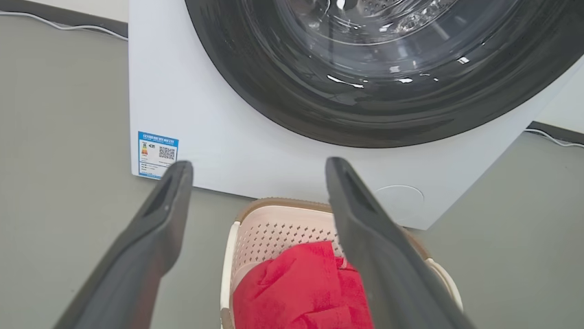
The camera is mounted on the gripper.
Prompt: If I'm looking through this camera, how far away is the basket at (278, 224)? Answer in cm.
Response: 49.8cm

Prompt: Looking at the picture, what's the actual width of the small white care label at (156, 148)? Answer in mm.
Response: 66mm

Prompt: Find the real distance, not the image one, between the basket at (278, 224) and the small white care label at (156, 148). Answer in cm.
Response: 23.9cm

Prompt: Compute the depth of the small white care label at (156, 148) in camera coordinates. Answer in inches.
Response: 22.3in

